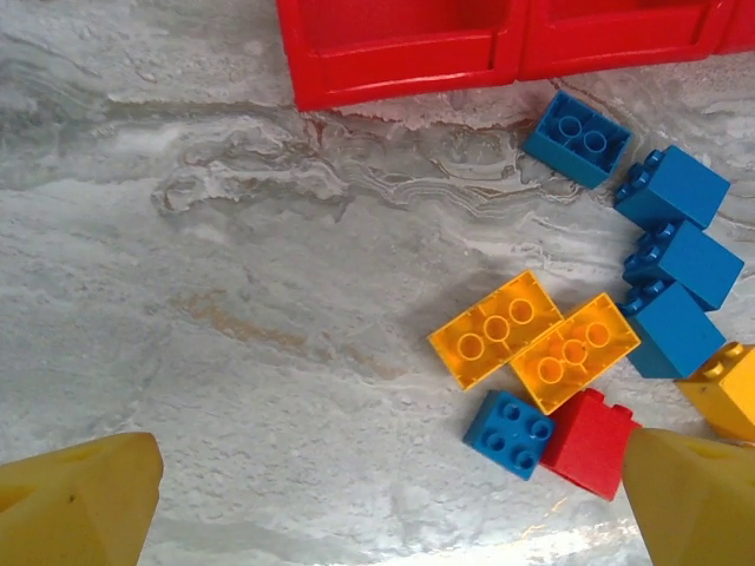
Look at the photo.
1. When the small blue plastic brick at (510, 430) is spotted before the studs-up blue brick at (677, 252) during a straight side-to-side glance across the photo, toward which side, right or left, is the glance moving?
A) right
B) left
A)
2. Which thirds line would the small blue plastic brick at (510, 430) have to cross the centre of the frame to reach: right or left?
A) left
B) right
A)
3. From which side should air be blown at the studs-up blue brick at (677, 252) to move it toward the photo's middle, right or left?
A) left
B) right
B)
